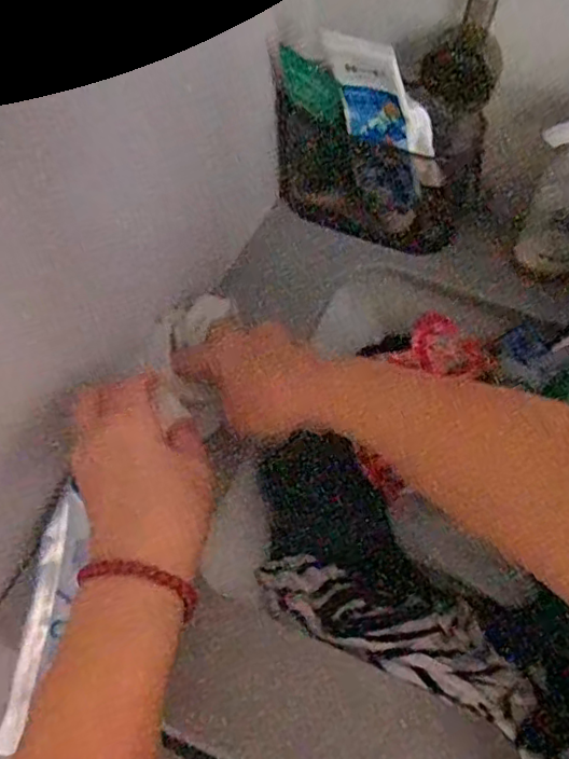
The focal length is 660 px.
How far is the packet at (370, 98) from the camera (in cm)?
46.1
